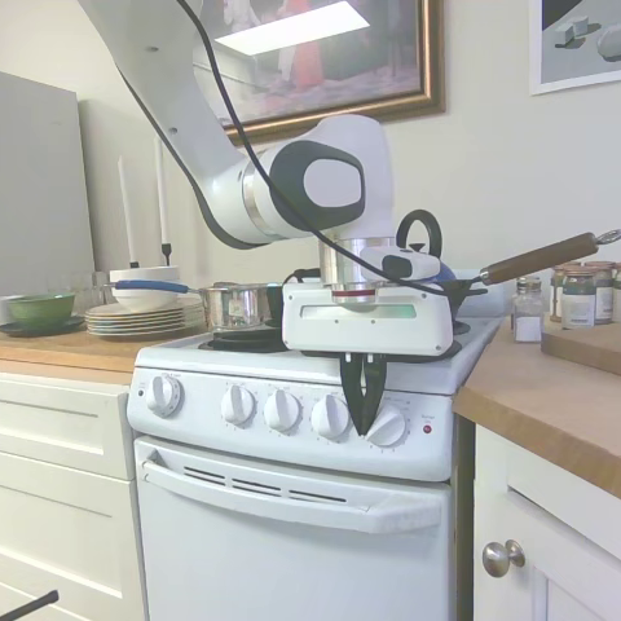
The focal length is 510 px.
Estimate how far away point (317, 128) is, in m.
0.520
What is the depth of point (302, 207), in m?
0.466
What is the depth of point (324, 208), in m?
0.472
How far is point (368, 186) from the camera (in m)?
0.525
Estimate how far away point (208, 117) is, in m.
0.533
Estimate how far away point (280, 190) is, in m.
0.461
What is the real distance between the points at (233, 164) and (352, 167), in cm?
12.9
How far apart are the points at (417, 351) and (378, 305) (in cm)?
6.3
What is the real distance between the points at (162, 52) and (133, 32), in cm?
3.5
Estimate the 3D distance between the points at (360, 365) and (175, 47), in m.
0.365
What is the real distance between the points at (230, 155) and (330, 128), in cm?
11.4
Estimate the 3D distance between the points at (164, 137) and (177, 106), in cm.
3.5
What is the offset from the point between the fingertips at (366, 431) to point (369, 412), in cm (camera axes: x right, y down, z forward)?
0.1, -2.6, -1.8
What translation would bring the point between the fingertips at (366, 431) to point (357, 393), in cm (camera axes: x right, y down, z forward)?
-1.2, -4.6, -1.2
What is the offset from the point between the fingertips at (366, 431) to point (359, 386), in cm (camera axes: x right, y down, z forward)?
-1.0, -5.4, -1.1
